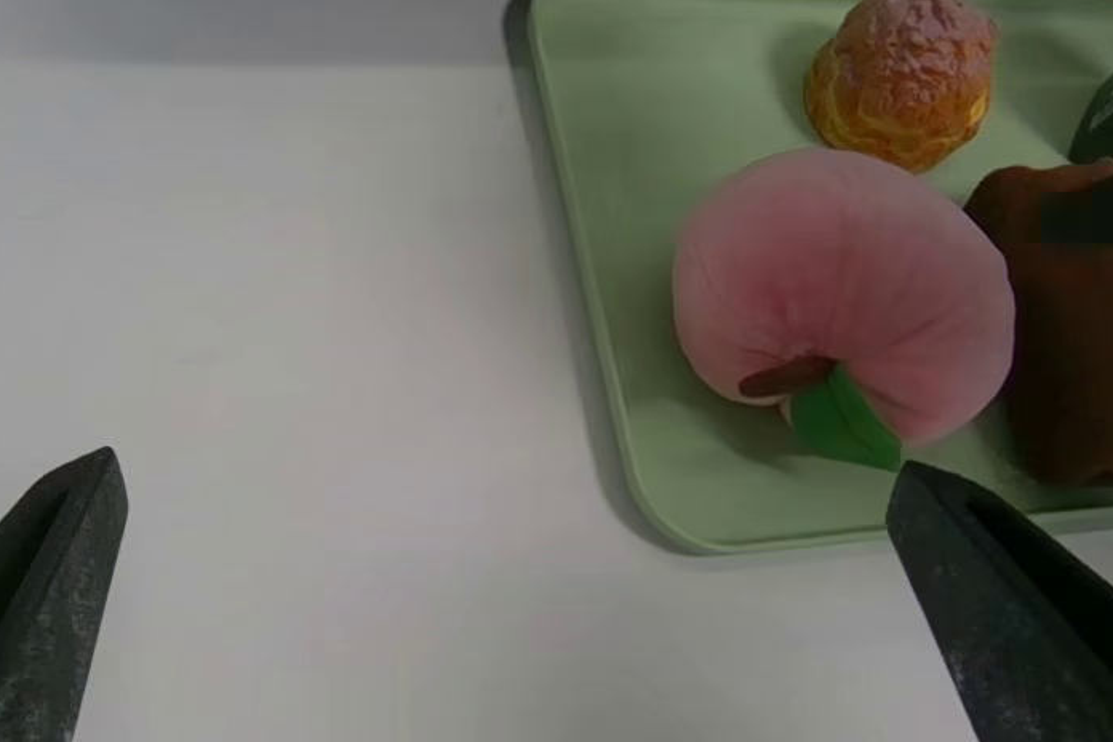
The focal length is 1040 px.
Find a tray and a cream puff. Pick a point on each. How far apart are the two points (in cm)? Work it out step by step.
Tray: at (667, 462), depth ≈ 38.3 cm
Cream puff: at (901, 77), depth ≈ 41.4 cm
Offset across the image ≈ 18.9 cm
Depth offset = 41.4 − 38.3 = 3.1 cm
Straight-line distance = √(offset across the image² + depth offset²) = √(18.9² + 3.1²) = 19.2 cm
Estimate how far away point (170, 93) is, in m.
0.394
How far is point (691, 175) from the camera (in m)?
0.431
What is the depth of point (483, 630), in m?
0.350
